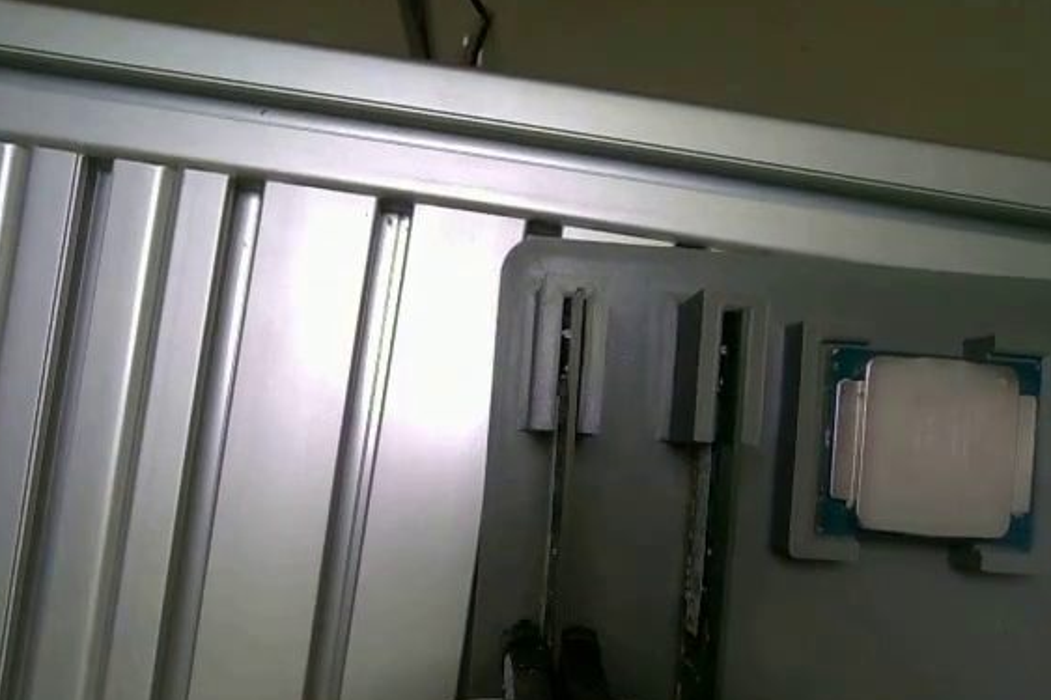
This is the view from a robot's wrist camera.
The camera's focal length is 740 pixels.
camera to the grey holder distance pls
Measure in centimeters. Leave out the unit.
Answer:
18
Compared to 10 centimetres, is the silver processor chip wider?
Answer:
No
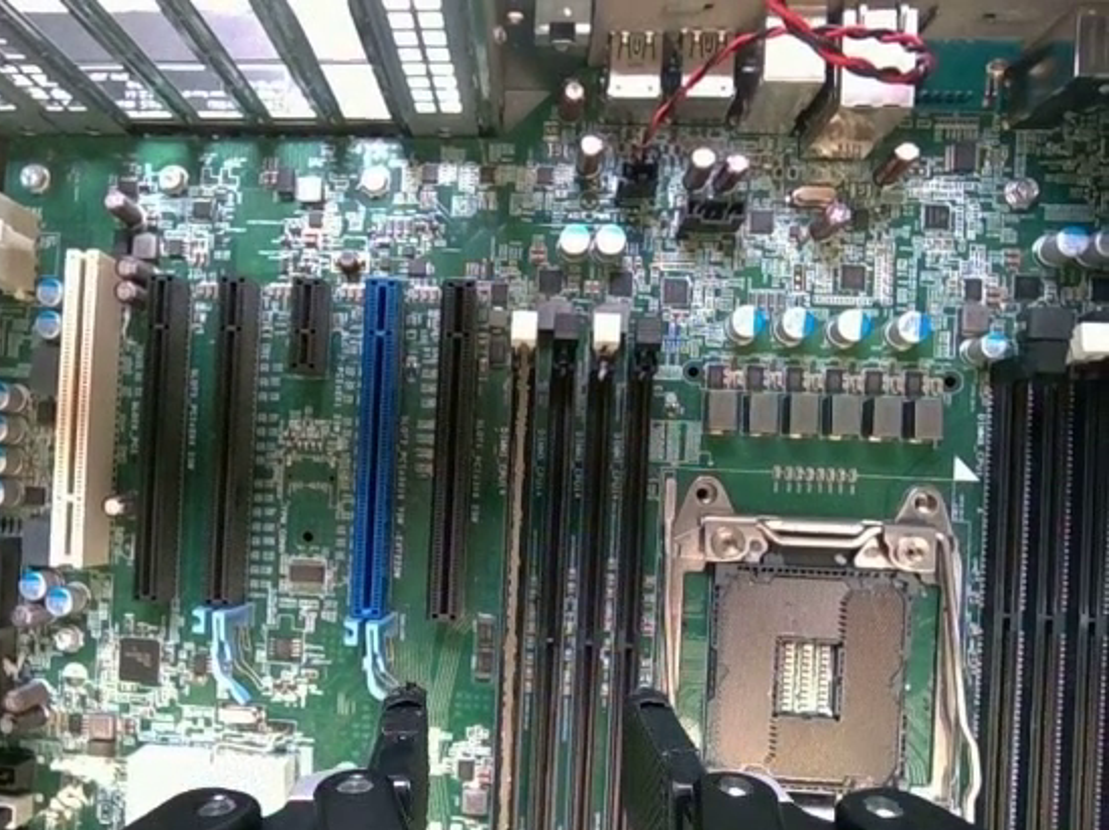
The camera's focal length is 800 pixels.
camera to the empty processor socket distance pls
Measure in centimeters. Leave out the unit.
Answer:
21
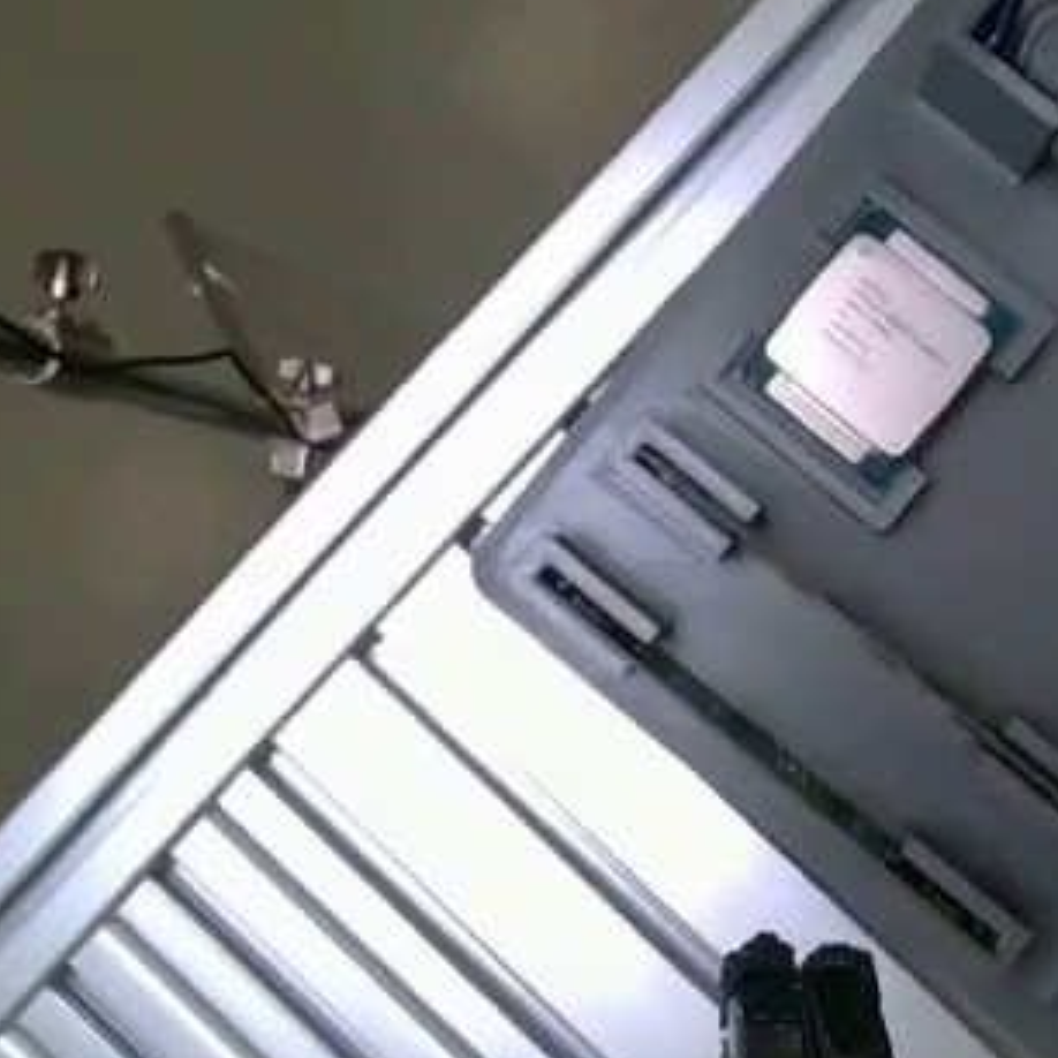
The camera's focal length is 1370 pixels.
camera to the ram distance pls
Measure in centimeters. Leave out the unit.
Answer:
33
